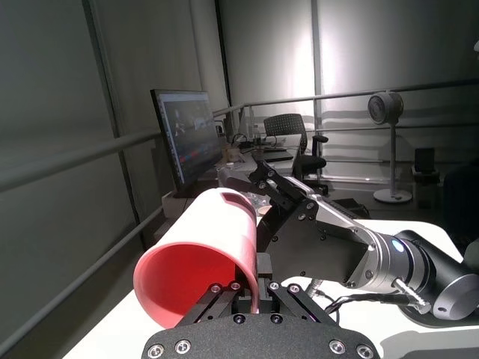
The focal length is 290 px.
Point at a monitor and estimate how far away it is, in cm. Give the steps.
Pixel: (183, 111)
Edges: (178, 91), (200, 174)
Apparent span = sqrt((200 - 178)**2 + (174 - 91)**2) = 86 px
Physical span ~ 36.1 cm
Depth = focal length * physical span / apparent span = 290 * 36.1 / 86 = 121.7 cm
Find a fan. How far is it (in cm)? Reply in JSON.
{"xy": [385, 105], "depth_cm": 241.6}
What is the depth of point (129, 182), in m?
1.44
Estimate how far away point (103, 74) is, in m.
1.31
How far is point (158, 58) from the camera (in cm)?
183.7
